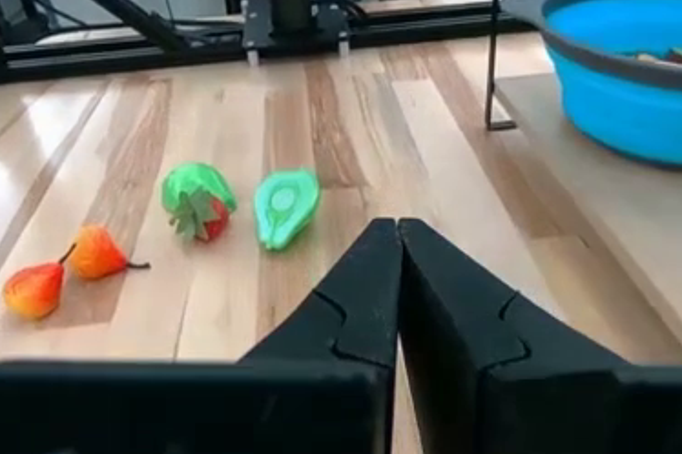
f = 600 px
Prompt: Suppose a robot drags the small red strawberry at (201, 214) a little to the right. Relative to the image, is that away from the centre or toward the centre?
Response: toward the centre

Prompt: Taking max over x of the image's centre point and the small red strawberry at (201, 214), which would be picked, the object or the centre?
Response: the centre

